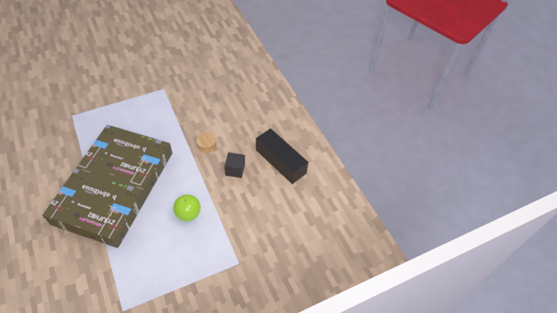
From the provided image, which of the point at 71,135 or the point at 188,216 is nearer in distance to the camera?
the point at 188,216

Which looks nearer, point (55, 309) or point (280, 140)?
point (55, 309)

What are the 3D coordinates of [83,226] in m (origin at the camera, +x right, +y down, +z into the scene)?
(-0.469, 0.169, 1.092)

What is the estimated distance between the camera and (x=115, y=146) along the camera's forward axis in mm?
1234

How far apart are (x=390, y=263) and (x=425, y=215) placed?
97.2 cm

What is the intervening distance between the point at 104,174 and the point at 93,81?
408 millimetres

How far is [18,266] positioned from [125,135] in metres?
0.417

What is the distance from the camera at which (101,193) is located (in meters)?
1.148

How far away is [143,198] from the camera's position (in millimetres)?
1178

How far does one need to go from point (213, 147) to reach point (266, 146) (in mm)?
157

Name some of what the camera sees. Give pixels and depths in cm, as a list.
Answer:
- block [281,155]: 123.2 cm
- cylinder [206,143]: 128.5 cm
- box [109,186]: 116.1 cm

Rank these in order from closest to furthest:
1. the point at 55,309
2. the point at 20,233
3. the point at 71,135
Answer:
the point at 55,309 < the point at 20,233 < the point at 71,135

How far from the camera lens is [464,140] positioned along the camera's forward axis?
2.283 meters

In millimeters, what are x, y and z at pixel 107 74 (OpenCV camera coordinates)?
(-551, -266, 1460)

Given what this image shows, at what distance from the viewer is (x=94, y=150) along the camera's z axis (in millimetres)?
1224

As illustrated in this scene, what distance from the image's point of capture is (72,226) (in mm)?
1093

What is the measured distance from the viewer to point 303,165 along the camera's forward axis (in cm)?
121.7

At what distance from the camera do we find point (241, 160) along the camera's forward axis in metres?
1.229
